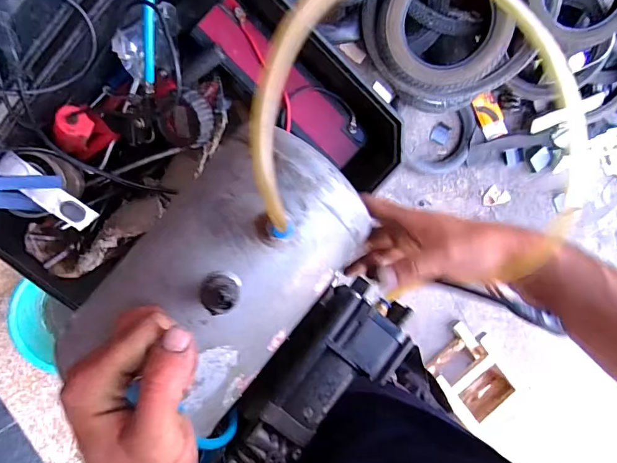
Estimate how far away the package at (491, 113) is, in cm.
150.3
